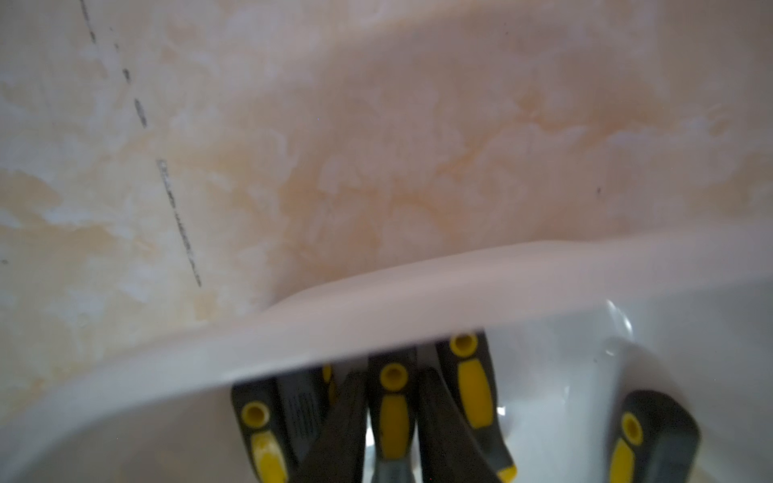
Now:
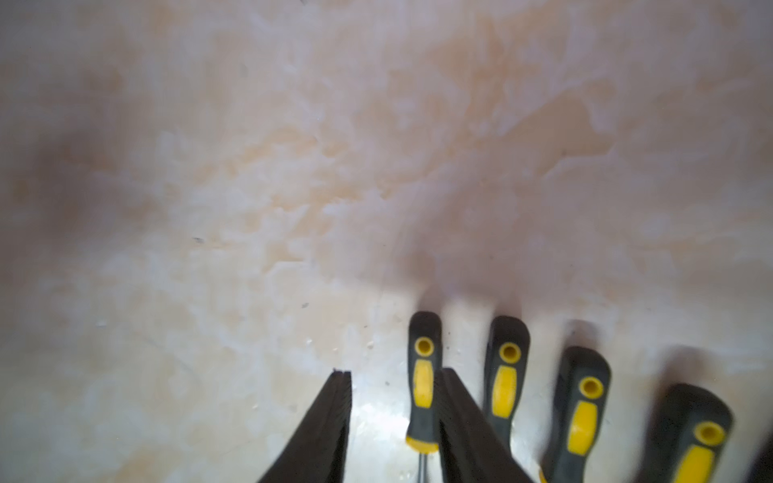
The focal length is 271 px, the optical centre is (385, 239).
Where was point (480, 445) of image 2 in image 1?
on the gripper
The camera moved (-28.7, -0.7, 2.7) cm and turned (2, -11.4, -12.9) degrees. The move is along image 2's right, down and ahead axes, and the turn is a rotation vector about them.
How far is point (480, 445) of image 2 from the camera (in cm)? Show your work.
Match in image 1: it moves with the camera, so can't triangulate
Depth by eye ≈ 6.5 cm
